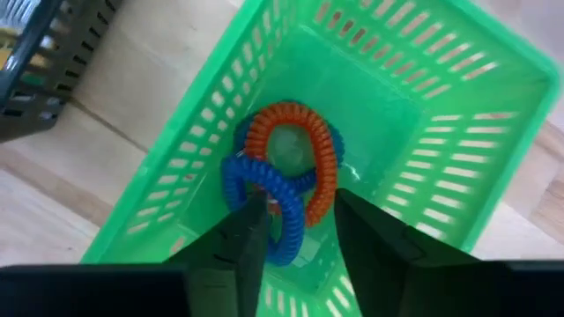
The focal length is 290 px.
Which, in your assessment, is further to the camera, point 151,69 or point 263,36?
point 151,69

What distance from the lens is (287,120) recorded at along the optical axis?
5.46 inches

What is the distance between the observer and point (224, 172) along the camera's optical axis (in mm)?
133

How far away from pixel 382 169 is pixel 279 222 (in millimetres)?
63

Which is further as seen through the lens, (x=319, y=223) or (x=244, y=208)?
(x=319, y=223)

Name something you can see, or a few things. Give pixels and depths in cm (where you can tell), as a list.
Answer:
- orange-red coiled ring [303,158]
- green tray [423,176]: 13.9 cm
- blue coiled ring [292,211]

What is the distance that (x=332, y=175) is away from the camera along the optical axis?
0.459 feet

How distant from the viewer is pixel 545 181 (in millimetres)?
172

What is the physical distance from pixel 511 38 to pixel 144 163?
0.447 feet

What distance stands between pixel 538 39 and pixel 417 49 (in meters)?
0.102

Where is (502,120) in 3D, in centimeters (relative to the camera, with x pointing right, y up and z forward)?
(9.1, 1.5, 11.7)

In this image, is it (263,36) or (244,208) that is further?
(263,36)

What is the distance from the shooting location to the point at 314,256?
15.5 cm

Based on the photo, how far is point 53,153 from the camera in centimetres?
14.0

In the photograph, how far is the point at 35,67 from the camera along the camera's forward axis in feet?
0.330

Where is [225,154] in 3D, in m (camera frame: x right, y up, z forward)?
(-0.028, 0.001, 0.147)

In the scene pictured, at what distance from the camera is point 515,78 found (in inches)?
4.43

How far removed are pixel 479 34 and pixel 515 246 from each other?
0.135 meters
